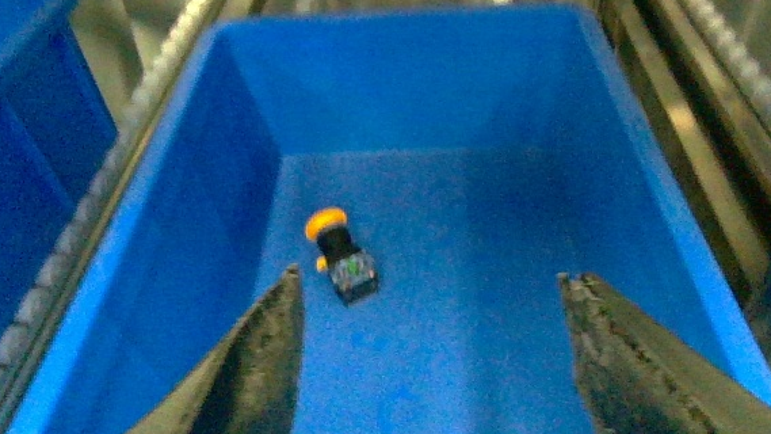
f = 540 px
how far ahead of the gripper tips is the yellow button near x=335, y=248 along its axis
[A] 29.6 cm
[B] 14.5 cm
A
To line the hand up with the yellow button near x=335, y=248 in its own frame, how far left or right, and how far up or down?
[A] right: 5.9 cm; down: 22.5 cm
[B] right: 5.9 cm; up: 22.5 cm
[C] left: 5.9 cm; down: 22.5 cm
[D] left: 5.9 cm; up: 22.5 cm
C
